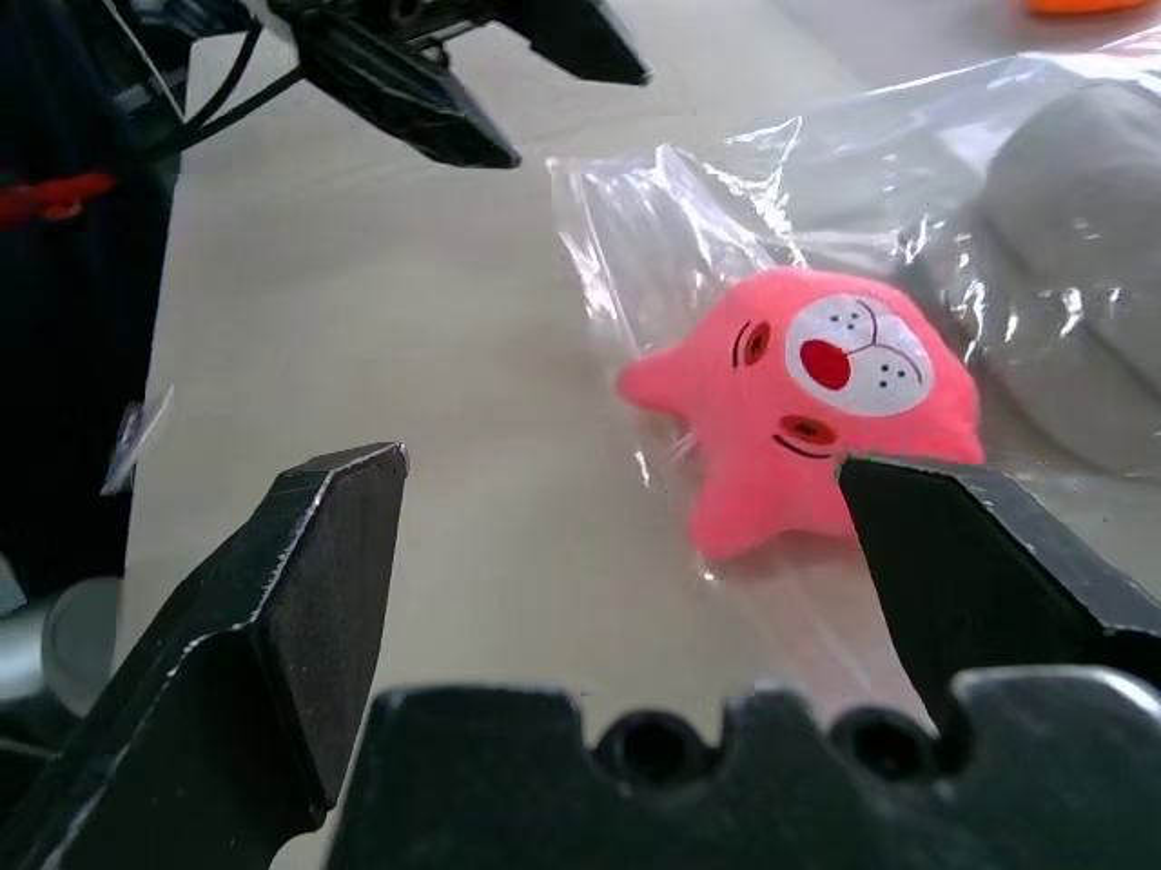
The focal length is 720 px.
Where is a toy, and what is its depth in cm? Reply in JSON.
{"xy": [817, 406], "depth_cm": 18.5}
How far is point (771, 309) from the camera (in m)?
0.198
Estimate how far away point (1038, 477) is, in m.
0.207
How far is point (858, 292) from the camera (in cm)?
19.7
